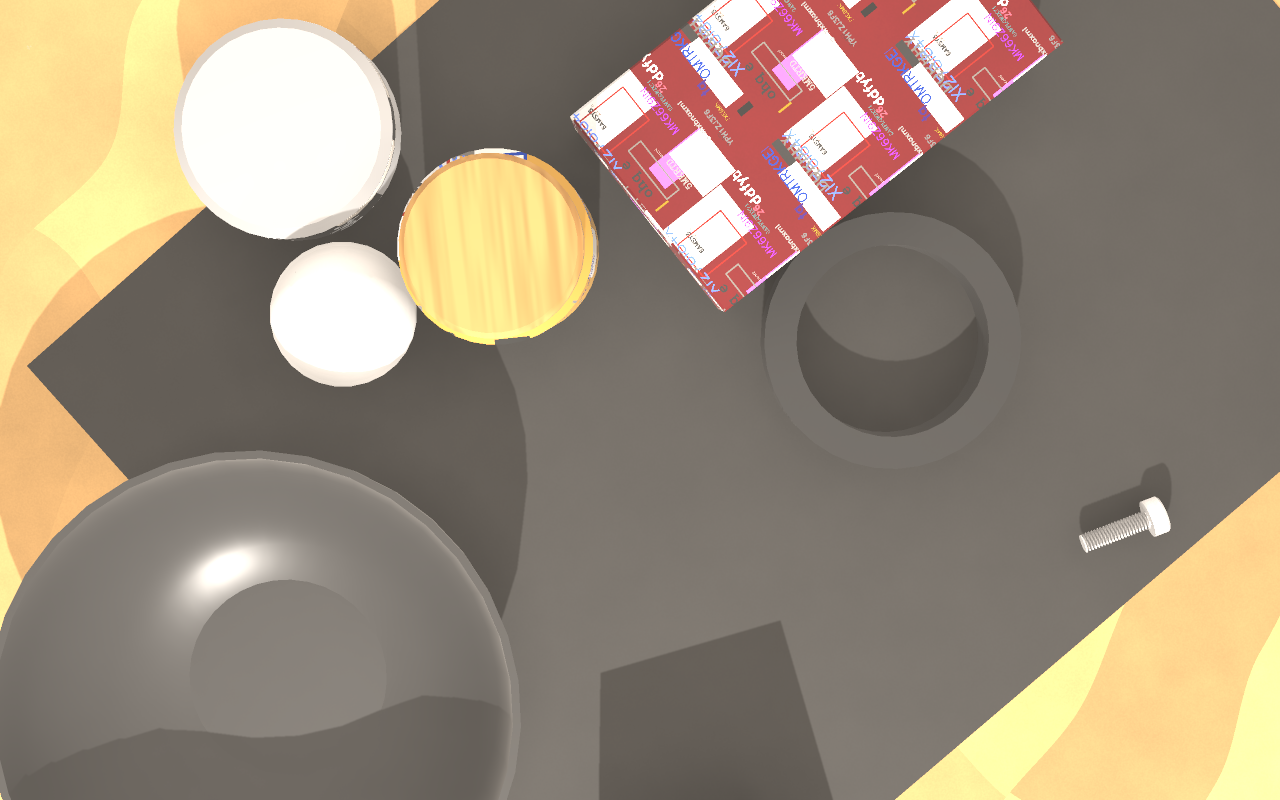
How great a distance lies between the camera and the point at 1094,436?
2.544 feet

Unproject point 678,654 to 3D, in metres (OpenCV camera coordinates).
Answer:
(0.016, 0.105, 0.781)

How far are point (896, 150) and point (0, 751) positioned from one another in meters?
0.403

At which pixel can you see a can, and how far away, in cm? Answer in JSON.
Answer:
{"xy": [287, 130], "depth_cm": 73.2}

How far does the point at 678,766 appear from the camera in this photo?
0.784 metres

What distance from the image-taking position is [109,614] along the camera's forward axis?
0.757m

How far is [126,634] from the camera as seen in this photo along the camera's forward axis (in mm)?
765

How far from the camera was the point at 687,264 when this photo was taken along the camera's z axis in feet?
2.331

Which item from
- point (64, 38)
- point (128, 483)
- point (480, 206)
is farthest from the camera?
point (64, 38)

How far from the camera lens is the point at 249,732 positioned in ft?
2.555

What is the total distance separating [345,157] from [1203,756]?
0.425 meters

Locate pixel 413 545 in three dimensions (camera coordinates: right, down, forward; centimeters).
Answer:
(-8.9, 5.7, 74.8)

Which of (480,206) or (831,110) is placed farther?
(831,110)

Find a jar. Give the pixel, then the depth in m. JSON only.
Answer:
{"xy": [497, 246], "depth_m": 0.647}

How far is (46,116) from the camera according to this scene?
0.767 meters

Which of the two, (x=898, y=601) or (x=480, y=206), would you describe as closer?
(x=480, y=206)

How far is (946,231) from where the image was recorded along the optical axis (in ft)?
2.448

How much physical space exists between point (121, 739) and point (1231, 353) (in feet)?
1.562

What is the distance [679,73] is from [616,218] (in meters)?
0.084
